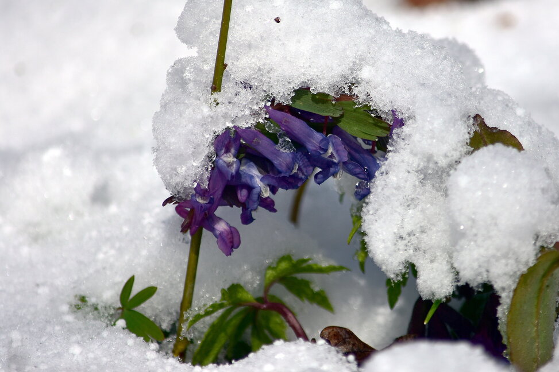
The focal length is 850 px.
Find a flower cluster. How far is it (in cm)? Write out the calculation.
Pixel: (275, 169)
Endpoints: (163, 204), (397, 117)
Size in pixels = sqrt((397 - 163)**2 + (204 - 117)**2) = 250 px
True size ~ 6.9 cm
Depth = focal length * true size / size in pixels = 850 * 6.9 / 250 = 23.5 cm
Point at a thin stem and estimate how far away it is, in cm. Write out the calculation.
Pixel: (187, 295)
Endpoints: (178, 357), (200, 227)
Size in pixels = sqrt((200 - 178)**2 + (357 - 227)**2) = 132 px
True size ~ 3.8 cm
Depth = focal length * true size / size in pixels = 850 * 3.8 / 132 = 24.5 cm
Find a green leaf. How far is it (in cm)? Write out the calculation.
Pixel: (296, 268)
Endpoints: (265, 271), (349, 268)
Size in pixels = sqrt((349 - 265)**2 + (271 - 268)**2) = 84 px
True size ~ 2.6 cm
Depth = focal length * true size / size in pixels = 850 * 2.6 / 84 = 26.3 cm
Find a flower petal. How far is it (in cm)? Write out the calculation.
Pixel: (299, 131)
Endpoints: (266, 108), (327, 150)
Size in pixels = sqrt((327 - 266)**2 + (150 - 108)**2) = 74 px
True size ~ 2.0 cm
Depth = focal length * true size / size in pixels = 850 * 2.0 / 74 = 23.0 cm
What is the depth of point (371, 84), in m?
0.25
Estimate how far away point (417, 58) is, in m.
0.26
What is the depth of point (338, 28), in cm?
25.4
